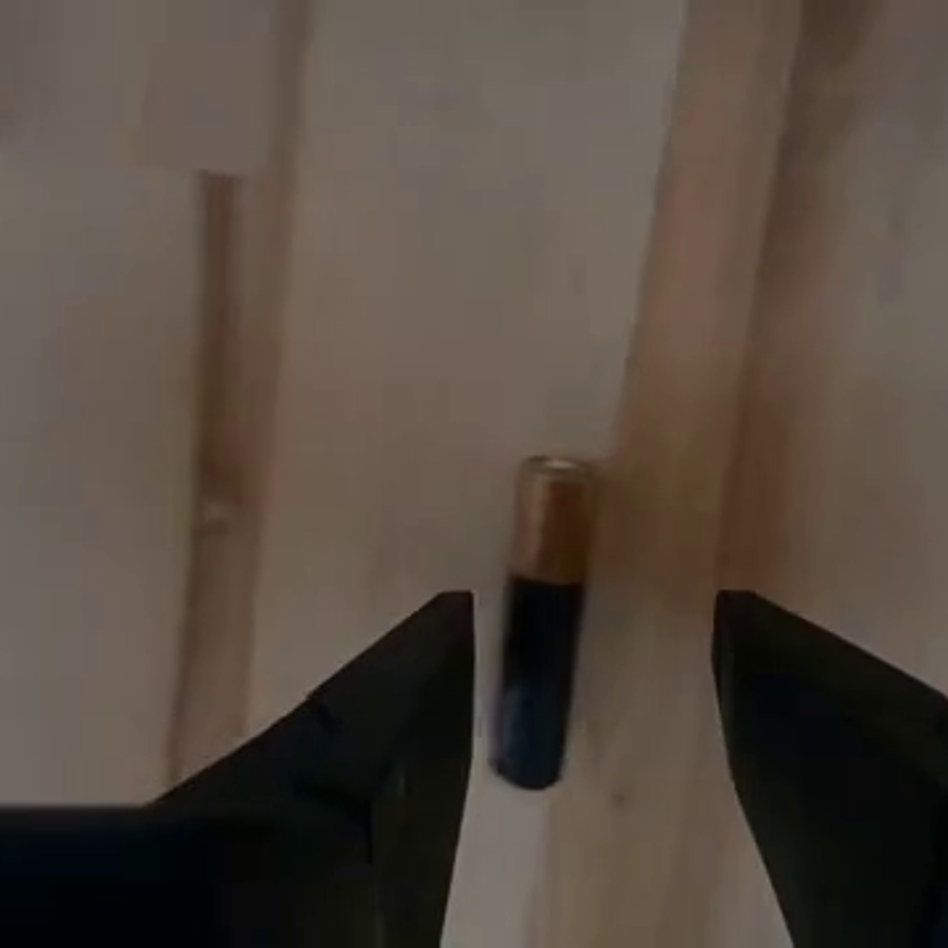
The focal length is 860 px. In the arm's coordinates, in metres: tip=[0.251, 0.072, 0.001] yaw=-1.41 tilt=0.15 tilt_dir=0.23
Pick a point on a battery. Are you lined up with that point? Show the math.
Battery: pixel (543, 628)
Spot straight below the gripper: (586, 625)
Offset right in the image ≈ -0.005 m
Offset up in the image ≈ 0.000 m
Image right, in the arm's axes = (cos(yaw), sin(yaw)) = (cos(-1.41), sin(-1.41)) = (0.160, -0.987)
Image up, in the arm's axes = (-sin(yaw), cos(yaw)) = (0.987, 0.160)
Move = offset right · image right + offset up · image up = -0.005 · (0.160, -0.987) + 0.000 · (0.987, 0.160) = (-0.001, 0.005) m
New position = tip + move = (0.251, 0.072) + (-0.001, 0.005) = (0.250, 0.077) m
Length of the move = √((-0.001)² + 0.005²) = 0.005 m
Lined up (within 0.02 m)? 0.005 < 0.02, so yes
